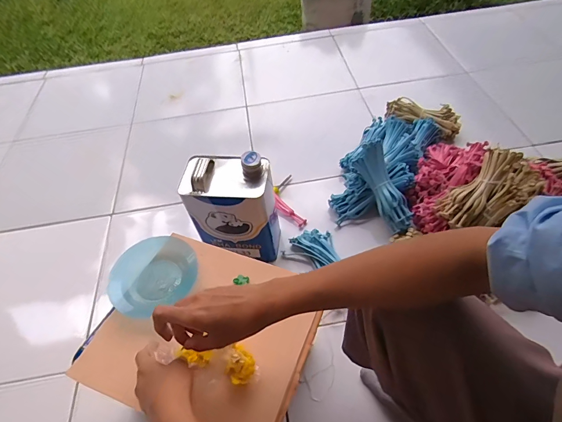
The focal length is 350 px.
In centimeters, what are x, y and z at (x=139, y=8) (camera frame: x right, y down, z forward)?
(-89.3, -128.1, 223.5)

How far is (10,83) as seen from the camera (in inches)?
52.93

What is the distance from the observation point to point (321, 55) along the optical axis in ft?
4.700

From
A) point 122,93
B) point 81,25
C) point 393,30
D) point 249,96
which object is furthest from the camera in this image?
point 81,25

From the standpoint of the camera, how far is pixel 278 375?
1.418 feet

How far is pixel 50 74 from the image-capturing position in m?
1.382

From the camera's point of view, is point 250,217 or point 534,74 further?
point 534,74

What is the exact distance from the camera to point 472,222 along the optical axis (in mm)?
684

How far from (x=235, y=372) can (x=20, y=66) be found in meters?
2.138

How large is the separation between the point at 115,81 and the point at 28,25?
3.789 feet

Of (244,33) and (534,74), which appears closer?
(534,74)

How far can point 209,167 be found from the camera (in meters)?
0.690

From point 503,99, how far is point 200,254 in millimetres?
1240

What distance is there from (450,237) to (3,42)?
8.327ft

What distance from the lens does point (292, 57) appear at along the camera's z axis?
1.438 m

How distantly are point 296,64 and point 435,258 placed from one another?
1.303m

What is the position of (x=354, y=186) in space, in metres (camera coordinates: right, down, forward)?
(0.177, -0.059, 0.834)

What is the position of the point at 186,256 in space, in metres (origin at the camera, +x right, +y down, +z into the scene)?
(-0.147, 0.071, 0.548)

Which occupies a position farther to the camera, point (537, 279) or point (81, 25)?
point (81, 25)

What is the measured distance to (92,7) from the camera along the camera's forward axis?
2.221m

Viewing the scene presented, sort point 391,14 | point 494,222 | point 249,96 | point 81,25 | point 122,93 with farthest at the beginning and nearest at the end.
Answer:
point 81,25 → point 391,14 → point 249,96 → point 122,93 → point 494,222

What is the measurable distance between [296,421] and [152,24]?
222.1cm

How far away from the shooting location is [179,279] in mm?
531
